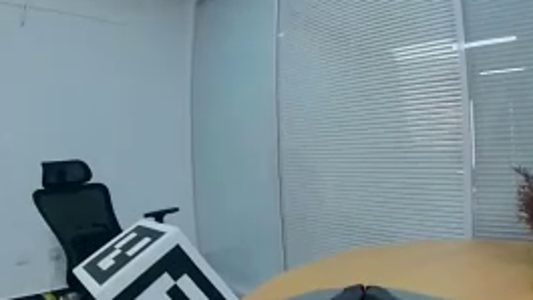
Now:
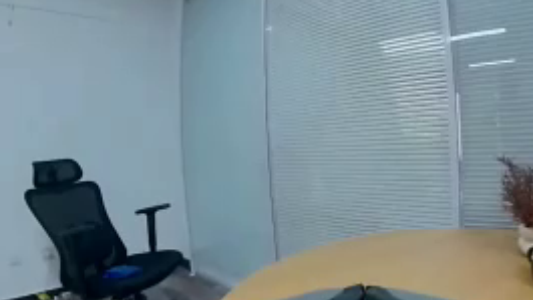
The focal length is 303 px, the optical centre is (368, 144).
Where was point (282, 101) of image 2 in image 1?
[293, 107]
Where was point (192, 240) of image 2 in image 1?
[200, 244]
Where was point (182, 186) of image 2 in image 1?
[191, 190]
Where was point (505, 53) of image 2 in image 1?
[517, 62]
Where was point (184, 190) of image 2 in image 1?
[193, 194]
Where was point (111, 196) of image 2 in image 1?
[119, 198]
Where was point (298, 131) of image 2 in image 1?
[309, 138]
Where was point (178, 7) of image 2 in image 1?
[190, 11]
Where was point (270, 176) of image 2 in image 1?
[280, 182]
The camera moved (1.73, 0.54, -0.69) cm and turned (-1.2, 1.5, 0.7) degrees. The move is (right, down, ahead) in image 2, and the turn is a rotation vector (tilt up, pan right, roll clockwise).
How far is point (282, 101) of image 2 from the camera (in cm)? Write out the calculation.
In image 1: (293, 107)
Lens distortion: small
Corrected for the turn = (293, 107) rotated by (1.2, -1.5, -0.7) degrees = (284, 101)
Parallax in x = 284 - 282 = 2 px, too small to triangulate
Depth by eye ≈ 161.1 cm
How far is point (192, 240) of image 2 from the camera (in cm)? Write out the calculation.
In image 1: (200, 244)
Lens distortion: too large to triangulate
Depth by eye ≈ 223.9 cm
